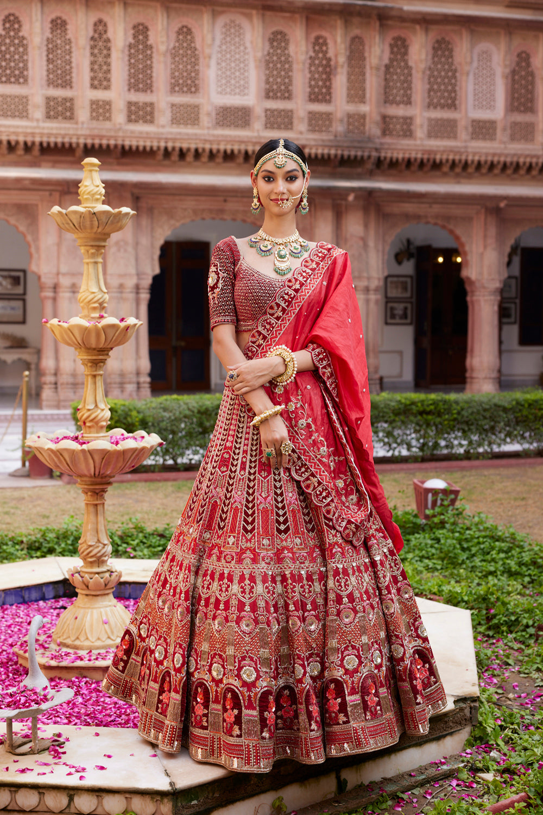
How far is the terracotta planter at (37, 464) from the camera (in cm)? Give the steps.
Edges: (32, 451), (32, 478)
Real size ≈ 27.1 cm
Apparent size = 478 − 451 = 27 px
Focal length ≈ 860 px
Distance from the camera = focal length × real size ÷ apparent size = 860 × 27.1 ÷ 27 = 863.2 cm
